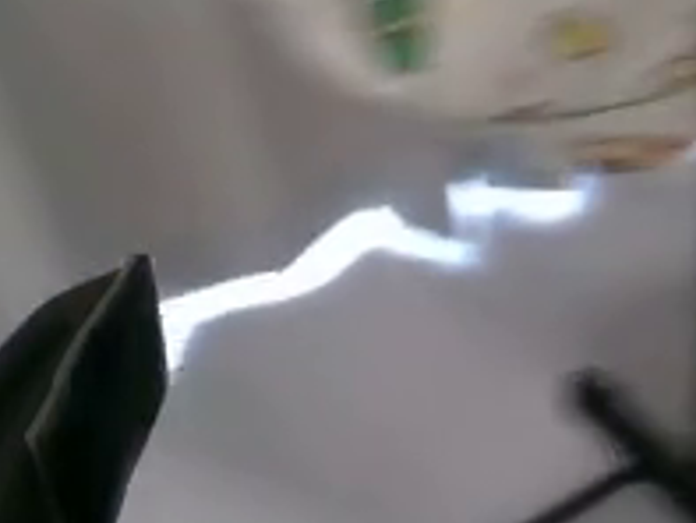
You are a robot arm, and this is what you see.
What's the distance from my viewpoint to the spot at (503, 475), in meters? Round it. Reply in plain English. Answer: Relative to the camera, the spot at (503, 475) sits at a depth of 1.1 m.
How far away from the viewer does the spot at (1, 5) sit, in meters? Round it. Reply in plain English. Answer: The distance between the lens and the spot at (1, 5) is 1.3 m.
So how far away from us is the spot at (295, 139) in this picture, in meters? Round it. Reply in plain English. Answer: The depth of the spot at (295, 139) is 1.5 m.
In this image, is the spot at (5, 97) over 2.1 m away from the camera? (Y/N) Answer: N
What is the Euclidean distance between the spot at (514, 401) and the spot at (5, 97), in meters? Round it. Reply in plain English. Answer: The estimated distance from the spot at (5, 97) to the spot at (514, 401) is 0.6 m.
